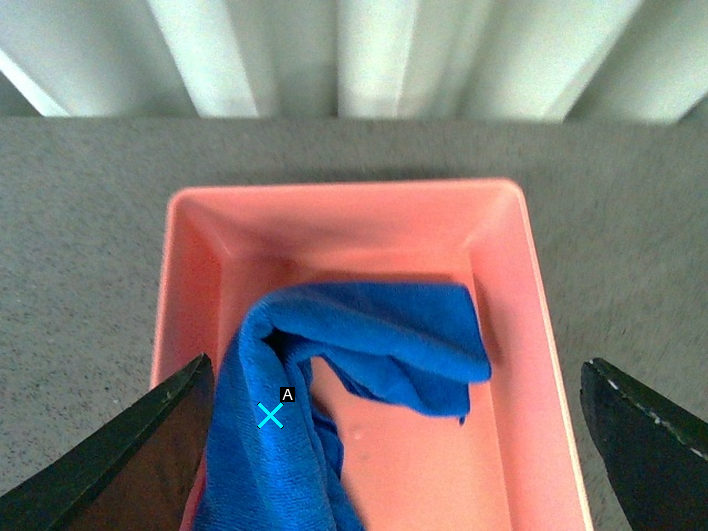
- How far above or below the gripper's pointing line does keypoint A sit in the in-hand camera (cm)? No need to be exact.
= down by 14
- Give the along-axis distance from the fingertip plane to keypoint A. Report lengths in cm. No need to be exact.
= 11
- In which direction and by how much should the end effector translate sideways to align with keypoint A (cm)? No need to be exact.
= left by 6
